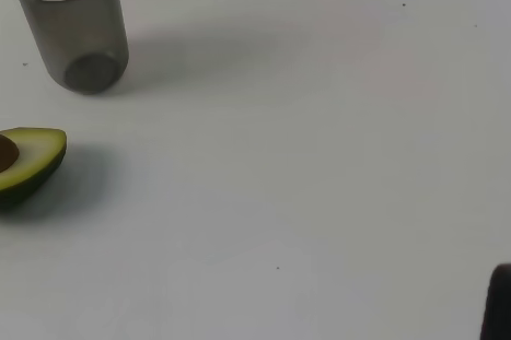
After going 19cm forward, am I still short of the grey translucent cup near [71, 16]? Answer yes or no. yes
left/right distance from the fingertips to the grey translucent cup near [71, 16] left: 3.6in
